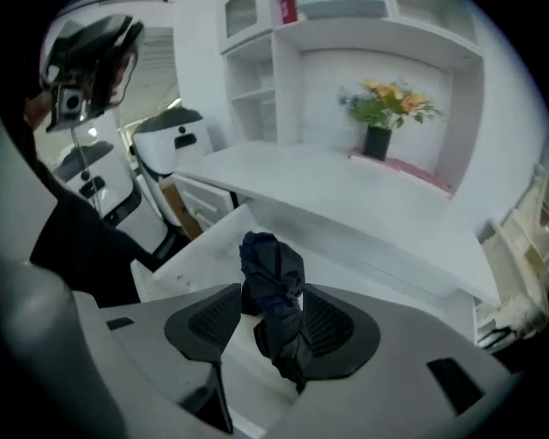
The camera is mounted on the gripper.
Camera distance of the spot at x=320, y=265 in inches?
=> Around 10.1 in.
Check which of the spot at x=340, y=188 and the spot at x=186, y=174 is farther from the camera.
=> The spot at x=186, y=174.
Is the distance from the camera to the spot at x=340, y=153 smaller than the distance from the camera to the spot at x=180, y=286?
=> No.
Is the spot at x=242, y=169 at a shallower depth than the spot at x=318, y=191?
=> No.
